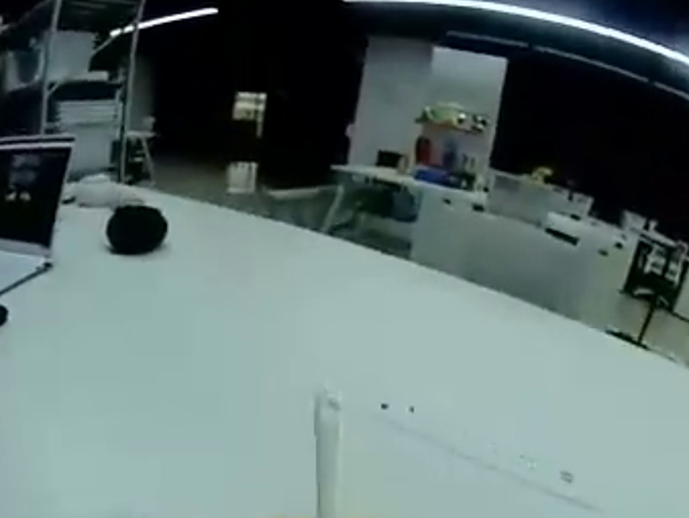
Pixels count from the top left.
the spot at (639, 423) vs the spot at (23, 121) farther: the spot at (23, 121)
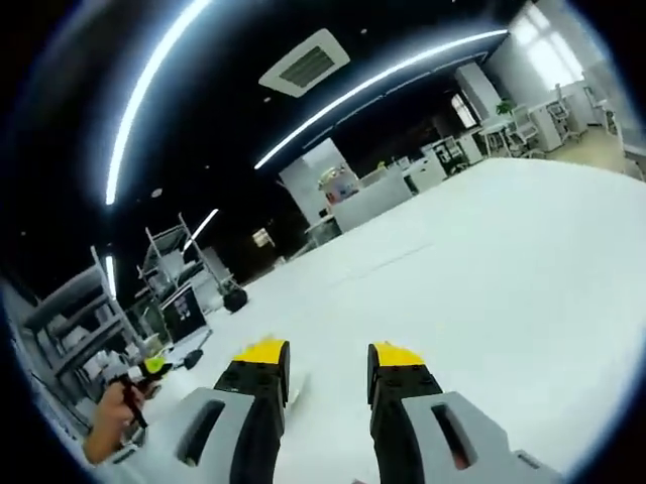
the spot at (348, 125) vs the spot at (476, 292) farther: the spot at (348, 125)
